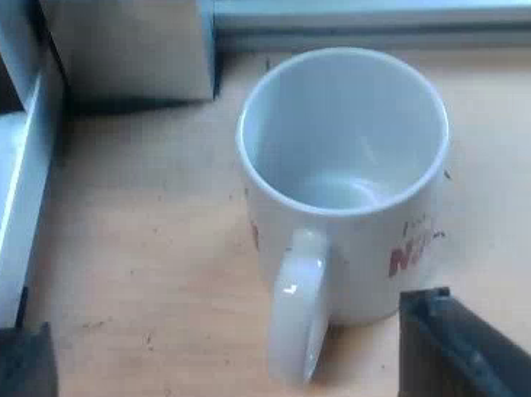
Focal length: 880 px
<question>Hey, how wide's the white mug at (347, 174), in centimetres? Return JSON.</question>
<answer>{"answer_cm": 7.4}</answer>
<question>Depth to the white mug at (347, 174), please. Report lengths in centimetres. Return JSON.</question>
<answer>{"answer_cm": 40.6}</answer>
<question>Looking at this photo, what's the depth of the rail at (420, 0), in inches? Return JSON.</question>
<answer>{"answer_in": 18.1}</answer>
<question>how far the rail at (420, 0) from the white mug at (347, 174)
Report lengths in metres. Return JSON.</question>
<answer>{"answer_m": 0.114}</answer>
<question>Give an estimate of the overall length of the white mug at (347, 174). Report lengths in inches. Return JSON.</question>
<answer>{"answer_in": 4.8}</answer>
